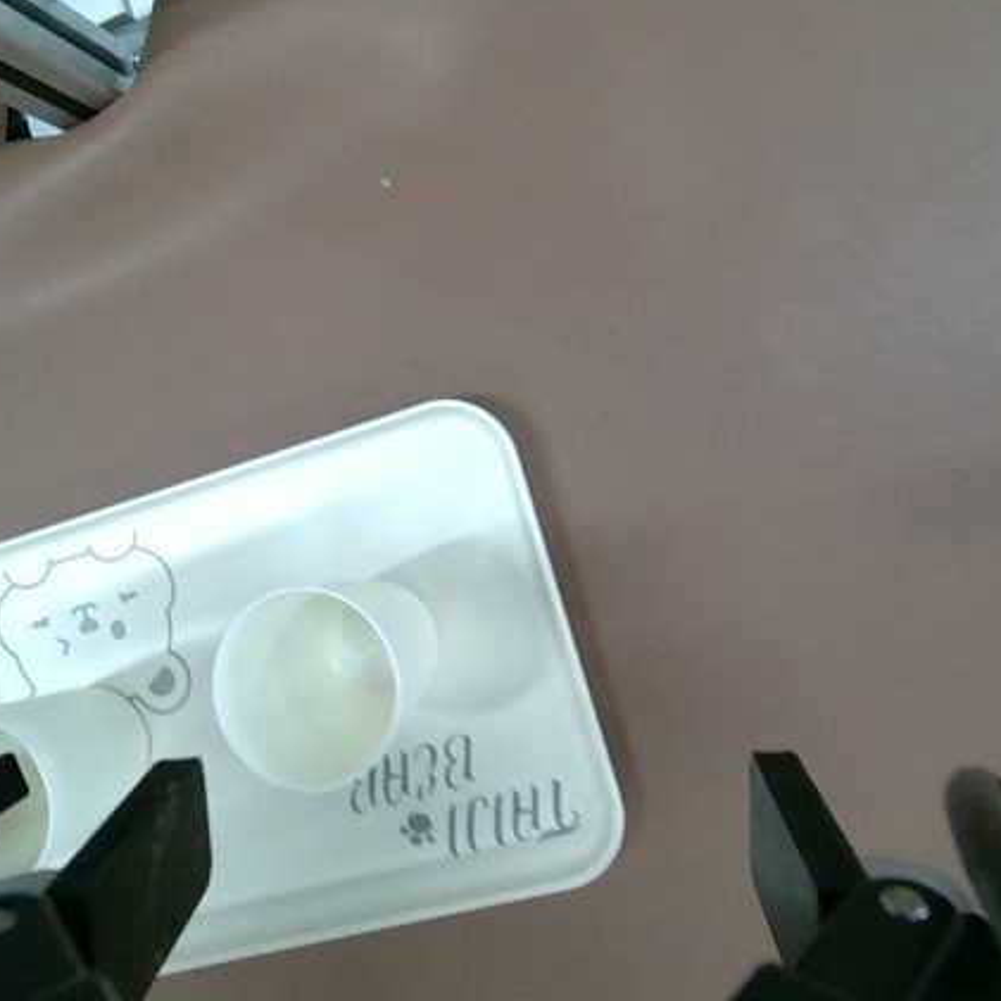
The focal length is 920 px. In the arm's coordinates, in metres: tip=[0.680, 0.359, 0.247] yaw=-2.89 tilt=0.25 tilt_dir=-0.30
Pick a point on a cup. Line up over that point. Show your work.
Cup: pixel (324, 666)
Going straight down, the gripper lands at: (631, 577)
Offset right in the picture ≈ -0.143 m
Offset up in the picture ≈ -0.044 m
Picture right, in the arm's axes = (cos(yaw), sin(yaw)) = (cos(-2.89), sin(-2.89)) = (-0.969, -0.249)
Picture up, in the arm's axes = (-sin(yaw), cos(yaw)) = (0.249, -0.969)
Move = offset right * picture right + offset up * picture up = -0.143 * (-0.969, -0.249) + (-0.044) * (0.249, -0.969) = (0.128, 0.078) m
Goal = tip + move = (0.680, 0.359) + (0.128, 0.078) = (0.808, 0.437) m
Distance to move = sqrt(0.128^2 + 0.078^2) = 0.150 m
Lined up already (within 0.02 m)? 0.150 >= 0.02, so no
